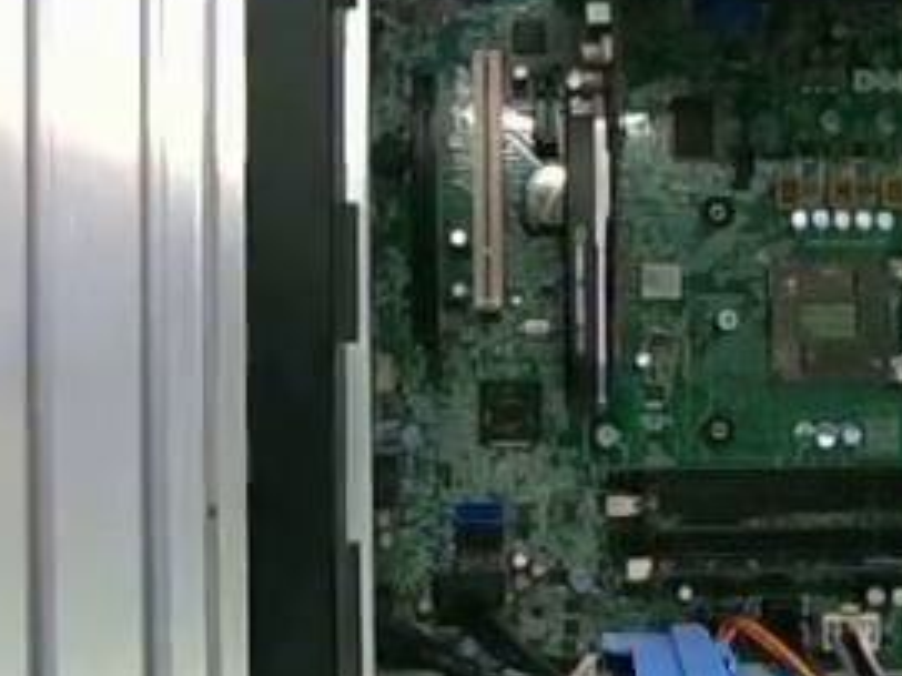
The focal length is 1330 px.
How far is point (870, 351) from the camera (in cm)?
45.4
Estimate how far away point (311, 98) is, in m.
0.292
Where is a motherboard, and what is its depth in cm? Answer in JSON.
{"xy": [743, 298], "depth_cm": 45.5}
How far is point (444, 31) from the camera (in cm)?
45.0
